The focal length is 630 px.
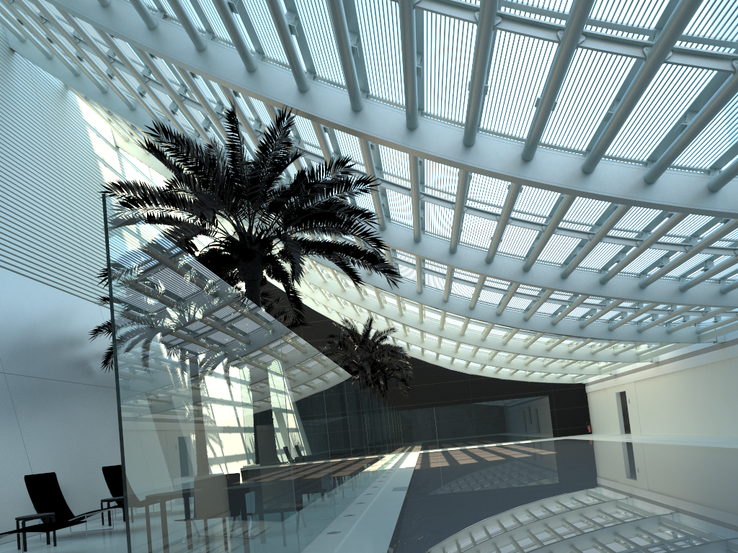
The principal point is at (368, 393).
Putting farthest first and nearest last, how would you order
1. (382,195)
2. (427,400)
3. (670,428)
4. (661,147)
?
(427,400), (670,428), (382,195), (661,147)

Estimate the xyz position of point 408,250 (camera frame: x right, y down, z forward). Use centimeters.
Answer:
(101, -369, 1618)

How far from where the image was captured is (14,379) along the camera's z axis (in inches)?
503

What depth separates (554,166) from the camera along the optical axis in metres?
9.88

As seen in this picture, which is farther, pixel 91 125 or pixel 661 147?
pixel 91 125

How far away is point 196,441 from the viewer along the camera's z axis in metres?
4.27

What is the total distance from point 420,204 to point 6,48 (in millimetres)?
12650

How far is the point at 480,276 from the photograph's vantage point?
57.9ft

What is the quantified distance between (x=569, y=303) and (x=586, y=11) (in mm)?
13041

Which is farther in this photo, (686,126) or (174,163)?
(174,163)

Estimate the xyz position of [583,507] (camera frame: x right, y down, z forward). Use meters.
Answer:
(2.95, 1.58, 8.66)

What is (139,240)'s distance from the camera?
12.1 feet

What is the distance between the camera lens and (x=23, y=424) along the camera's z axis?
12.6 metres

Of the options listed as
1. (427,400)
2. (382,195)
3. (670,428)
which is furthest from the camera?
(427,400)

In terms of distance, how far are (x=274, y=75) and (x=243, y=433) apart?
7.53 metres

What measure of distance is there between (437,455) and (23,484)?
21.8m

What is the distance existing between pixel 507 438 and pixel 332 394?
2944 centimetres

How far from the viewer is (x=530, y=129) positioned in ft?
29.7

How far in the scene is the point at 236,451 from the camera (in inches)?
202

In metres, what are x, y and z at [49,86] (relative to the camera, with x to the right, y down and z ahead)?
(-9.85, -9.48, 19.36)

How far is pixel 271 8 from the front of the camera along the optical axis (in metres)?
8.29

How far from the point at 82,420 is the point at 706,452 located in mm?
15535

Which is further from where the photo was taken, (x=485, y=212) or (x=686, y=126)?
(x=485, y=212)
